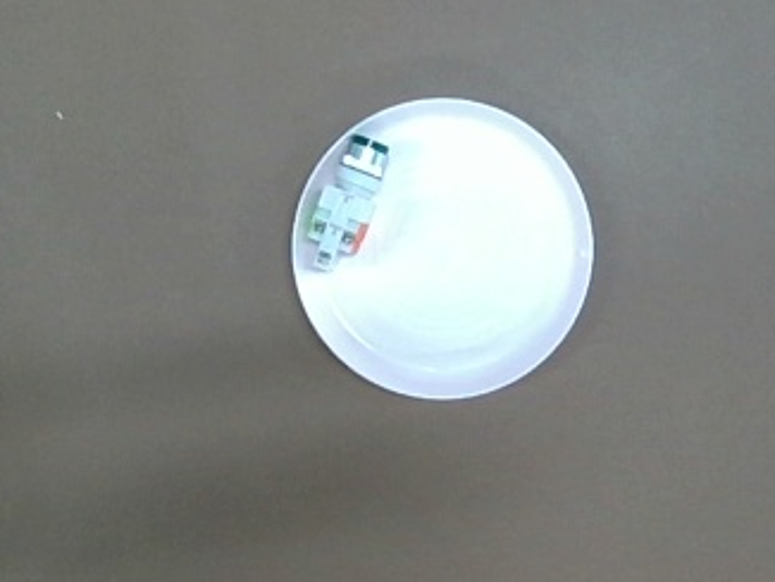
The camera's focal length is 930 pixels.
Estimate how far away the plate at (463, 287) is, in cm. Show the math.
Physical span ≈ 18.4 cm
Edge pixels: (292, 248), (592, 248)
Apparent span = 592 - 292 = 300 px
Depth = focal length × physical span / apparent span = 930 × 18.4 / 300 = 57.0 cm
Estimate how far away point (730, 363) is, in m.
0.593
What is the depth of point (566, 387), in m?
0.593
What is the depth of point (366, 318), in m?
0.583
